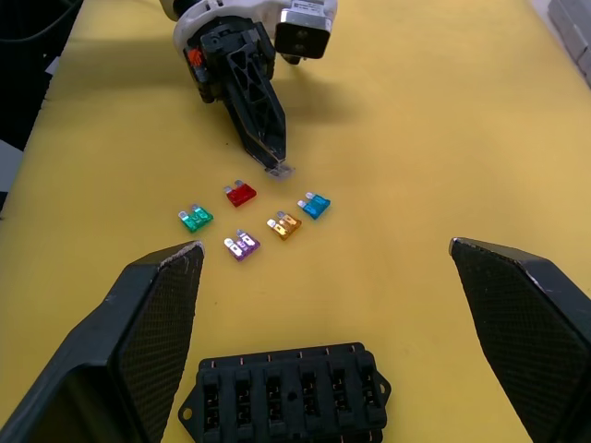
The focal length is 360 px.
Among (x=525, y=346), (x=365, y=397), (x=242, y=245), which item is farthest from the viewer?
(x=242, y=245)

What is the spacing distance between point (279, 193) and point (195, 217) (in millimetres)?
62

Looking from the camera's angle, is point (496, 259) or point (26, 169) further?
point (26, 169)

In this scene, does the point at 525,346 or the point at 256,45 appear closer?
the point at 525,346

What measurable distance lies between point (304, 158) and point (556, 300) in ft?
0.762

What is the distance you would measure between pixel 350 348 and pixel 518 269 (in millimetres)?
142

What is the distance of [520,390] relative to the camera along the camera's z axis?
74 millimetres

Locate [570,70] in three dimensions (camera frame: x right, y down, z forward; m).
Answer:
(0.302, -0.164, 0.389)

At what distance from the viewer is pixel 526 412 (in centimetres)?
7.2

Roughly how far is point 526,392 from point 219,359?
15.5 centimetres

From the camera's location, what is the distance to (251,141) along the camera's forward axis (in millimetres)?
275

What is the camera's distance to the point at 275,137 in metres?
0.262

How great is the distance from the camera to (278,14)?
27.3cm

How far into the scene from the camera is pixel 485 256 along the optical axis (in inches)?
3.45

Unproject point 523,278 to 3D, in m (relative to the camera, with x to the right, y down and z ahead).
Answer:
(0.047, 0.012, 0.073)

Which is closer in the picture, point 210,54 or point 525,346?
point 525,346

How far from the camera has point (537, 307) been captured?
0.223ft

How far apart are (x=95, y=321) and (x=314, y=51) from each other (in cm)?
27.9

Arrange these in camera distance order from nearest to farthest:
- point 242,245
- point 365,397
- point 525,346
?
1. point 525,346
2. point 365,397
3. point 242,245

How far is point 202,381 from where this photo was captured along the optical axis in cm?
17.6

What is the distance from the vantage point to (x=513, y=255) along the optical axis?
0.082m

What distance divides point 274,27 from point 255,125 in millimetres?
89

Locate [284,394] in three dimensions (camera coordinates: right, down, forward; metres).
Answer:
(-0.004, 0.084, 0.176)
